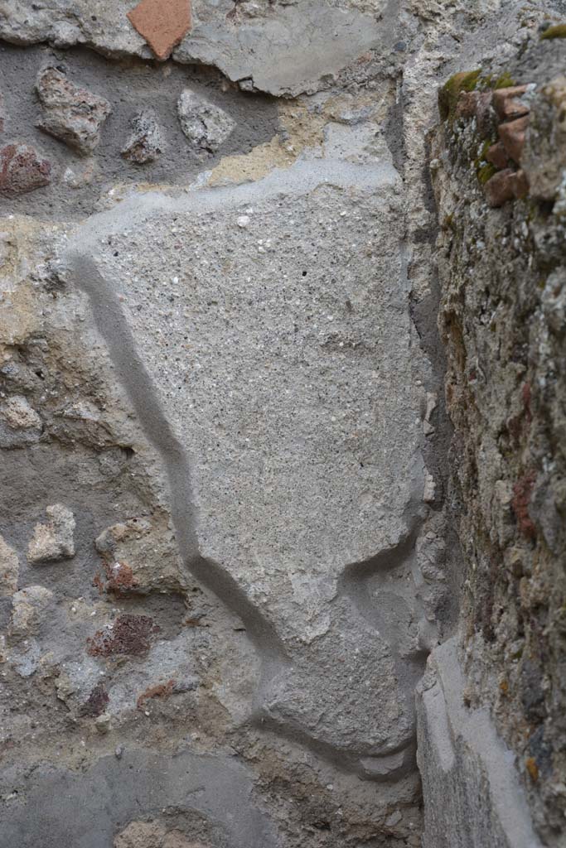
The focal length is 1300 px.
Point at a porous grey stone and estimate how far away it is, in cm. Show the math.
Position in the image: (283, 424)
Opposite edges: (228, 190), (368, 772)
Span in the image = sqrt((368 - 228)^2 + (772 - 190)^2) = 599 px
Actual span ≈ 65.0 cm
Depth = focal length * actual span / span in the image = 1300 * 65.0 / 599 = 141.1 cm
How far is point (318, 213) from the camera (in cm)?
142.2
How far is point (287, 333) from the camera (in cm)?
141.9
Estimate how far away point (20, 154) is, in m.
1.430
